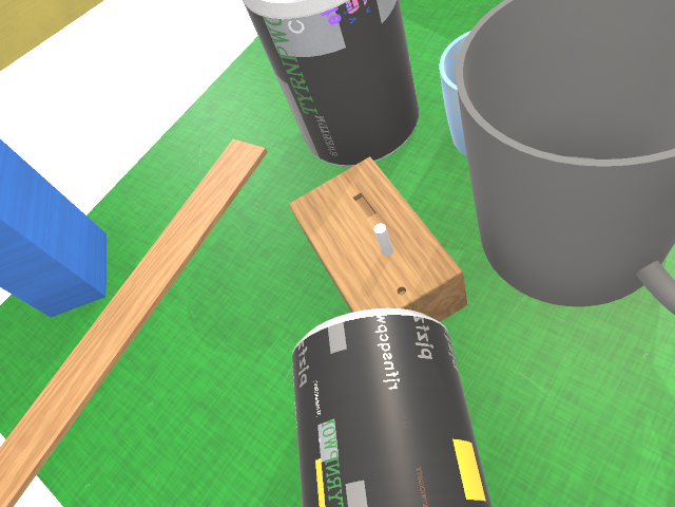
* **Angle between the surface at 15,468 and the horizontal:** 0°
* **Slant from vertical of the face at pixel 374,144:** 0°
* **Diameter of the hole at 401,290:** 0.4 centimetres
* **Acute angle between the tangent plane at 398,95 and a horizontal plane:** 90°
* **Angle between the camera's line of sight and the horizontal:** 55°
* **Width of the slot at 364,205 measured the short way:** 0.5 centimetres
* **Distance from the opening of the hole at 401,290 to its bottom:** 0.4 centimetres
